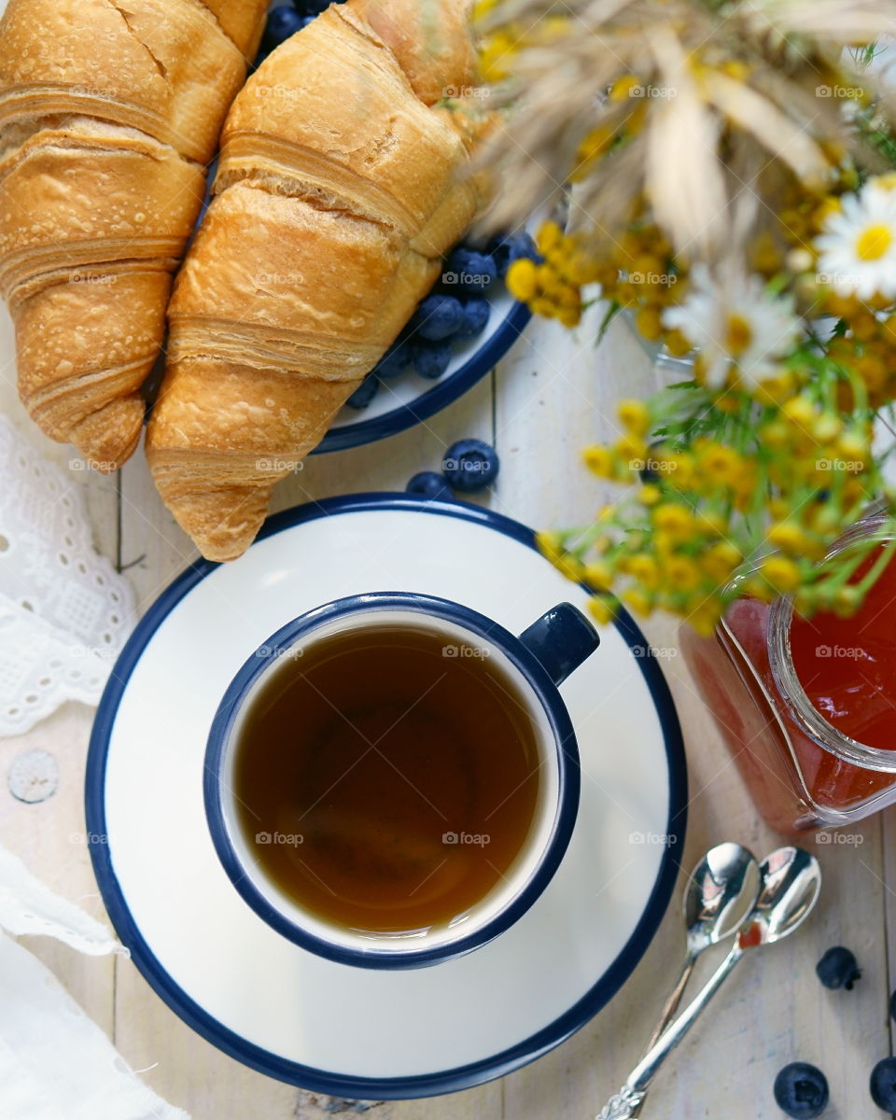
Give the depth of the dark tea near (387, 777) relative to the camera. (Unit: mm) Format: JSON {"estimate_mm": 436}
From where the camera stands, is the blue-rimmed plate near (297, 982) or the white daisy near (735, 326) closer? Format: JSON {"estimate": "white daisy"}
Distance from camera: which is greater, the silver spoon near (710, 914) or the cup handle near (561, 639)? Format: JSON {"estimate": "silver spoon"}
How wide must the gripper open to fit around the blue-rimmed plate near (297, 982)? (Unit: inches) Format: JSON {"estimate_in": 6.1}
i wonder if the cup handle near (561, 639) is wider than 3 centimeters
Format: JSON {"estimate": false}
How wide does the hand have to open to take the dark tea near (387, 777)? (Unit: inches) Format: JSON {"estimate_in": 3.1}
